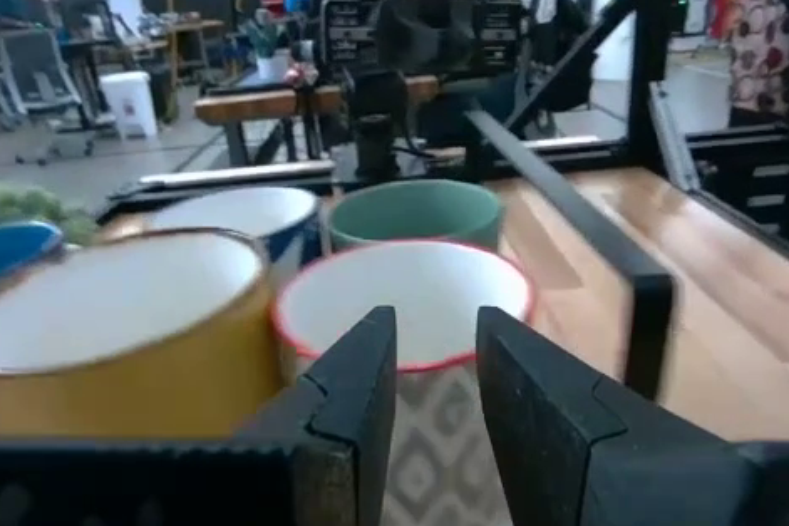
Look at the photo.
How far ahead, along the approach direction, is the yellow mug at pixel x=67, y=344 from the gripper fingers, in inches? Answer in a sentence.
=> Projected onto the approach axis, the distance from the fingertips to the yellow mug at pixel x=67, y=344 comes to 2.6 in.
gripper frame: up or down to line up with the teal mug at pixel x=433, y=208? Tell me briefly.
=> Shift down.
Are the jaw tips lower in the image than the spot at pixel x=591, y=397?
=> No.
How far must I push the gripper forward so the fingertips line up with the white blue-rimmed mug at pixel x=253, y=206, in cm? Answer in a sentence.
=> Looking down the gripper's axis, the fingertips are behind the white blue-rimmed mug at pixel x=253, y=206 by 17.6 cm.
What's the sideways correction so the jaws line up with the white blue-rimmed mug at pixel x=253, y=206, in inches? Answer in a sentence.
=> Measured left/right from the fingertips, the white blue-rimmed mug at pixel x=253, y=206 sits 3.3 in to the left.
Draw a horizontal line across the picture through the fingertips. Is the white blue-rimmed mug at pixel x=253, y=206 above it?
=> Yes.
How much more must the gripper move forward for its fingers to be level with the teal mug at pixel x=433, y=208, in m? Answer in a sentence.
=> For the fingertips to be even with the teal mug at pixel x=433, y=208, the arm must advance 0.191 m.
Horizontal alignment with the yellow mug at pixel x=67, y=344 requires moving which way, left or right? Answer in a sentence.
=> Compared with the jaws, the yellow mug at pixel x=67, y=344 is off to the left.
